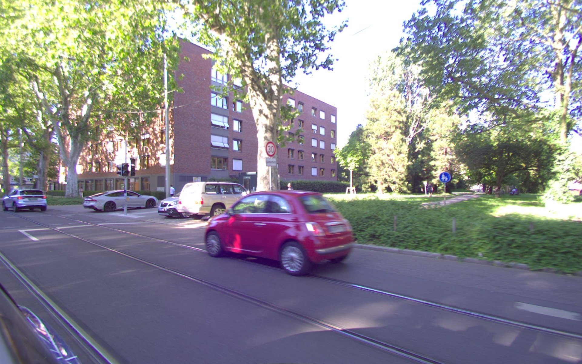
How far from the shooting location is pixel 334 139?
72439 mm

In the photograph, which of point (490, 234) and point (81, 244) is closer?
point (490, 234)

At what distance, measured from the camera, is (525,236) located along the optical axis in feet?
21.2

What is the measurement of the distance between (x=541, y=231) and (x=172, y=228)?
11296 mm

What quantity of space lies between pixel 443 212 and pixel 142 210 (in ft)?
62.0

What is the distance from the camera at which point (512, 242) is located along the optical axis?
6556 mm

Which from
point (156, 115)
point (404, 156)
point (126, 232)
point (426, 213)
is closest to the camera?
point (426, 213)

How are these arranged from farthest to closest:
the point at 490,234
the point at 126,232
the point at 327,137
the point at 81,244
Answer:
the point at 327,137, the point at 126,232, the point at 81,244, the point at 490,234

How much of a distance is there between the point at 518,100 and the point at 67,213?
34.9m

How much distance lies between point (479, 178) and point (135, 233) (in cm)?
5910

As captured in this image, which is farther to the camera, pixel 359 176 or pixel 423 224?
pixel 359 176

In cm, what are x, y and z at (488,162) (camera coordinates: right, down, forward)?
(2536, -224, 3792)

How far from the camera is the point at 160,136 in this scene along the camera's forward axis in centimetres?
4046

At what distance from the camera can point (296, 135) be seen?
49.1 ft

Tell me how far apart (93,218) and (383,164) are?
3428cm

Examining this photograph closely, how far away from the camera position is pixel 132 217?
1692 centimetres

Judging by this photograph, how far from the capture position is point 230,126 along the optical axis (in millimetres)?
46201

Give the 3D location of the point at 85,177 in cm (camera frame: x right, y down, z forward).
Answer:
(-3727, -62, 5613)

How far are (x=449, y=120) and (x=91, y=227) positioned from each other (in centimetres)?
4590

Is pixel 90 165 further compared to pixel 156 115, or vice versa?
pixel 90 165

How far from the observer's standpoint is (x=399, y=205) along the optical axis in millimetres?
9847

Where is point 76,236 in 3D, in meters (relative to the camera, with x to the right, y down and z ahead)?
(-6.80, 1.74, 9.81)

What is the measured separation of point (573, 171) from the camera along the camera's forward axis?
22010mm
